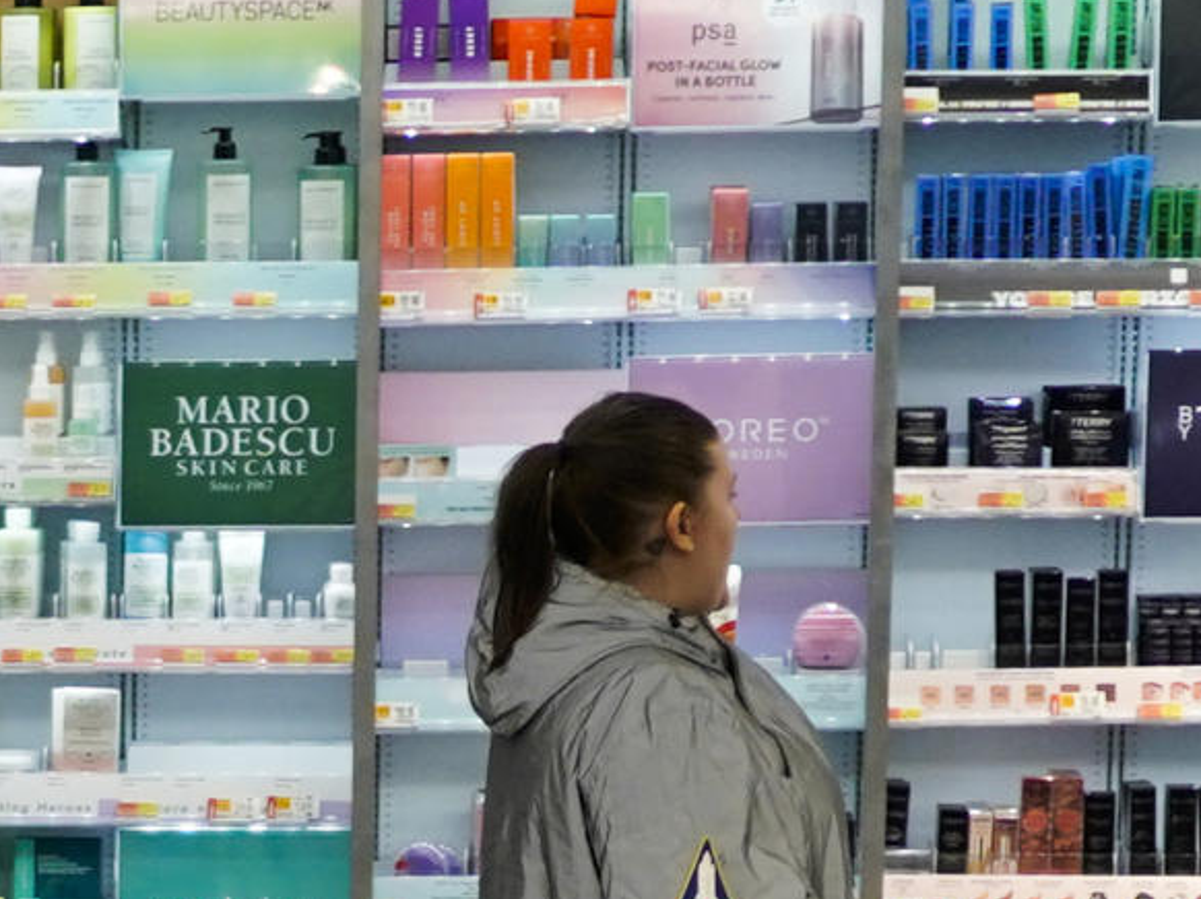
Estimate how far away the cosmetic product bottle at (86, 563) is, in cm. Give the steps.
Endpoints: (83, 520), (83, 618)
Real size ≈ 18.7 cm
Apparent size = 618 - 520 = 98 px
Focal length ≈ 2440 px
Distance = focal length · real size / apparent size = 2440 · 18.7 / 98 = 465.6 cm
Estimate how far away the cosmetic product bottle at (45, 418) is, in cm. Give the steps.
Endpoints: (42, 374), (42, 452)
Real size ≈ 14.8 cm
Apparent size = 452 - 374 = 78 px
Distance = focal length · real size / apparent size = 2440 · 14.8 / 78 = 463.0 cm
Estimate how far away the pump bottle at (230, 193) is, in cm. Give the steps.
Endpoints: (227, 127), (227, 261)
Real size ≈ 25.5 cm
Apparent size = 261 - 127 = 134 px
Distance = focal length · real size / apparent size = 2440 · 25.5 / 134 = 464.3 cm
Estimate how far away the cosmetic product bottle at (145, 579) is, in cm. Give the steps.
Endpoints: (145, 530), (144, 618)
Real size ≈ 16.7 cm
Apparent size = √((145 - 144)² + (618 - 530)²) = 88 px
Distance = focal length · real size / apparent size = 2440 · 16.7 / 88 = 463.0 cm
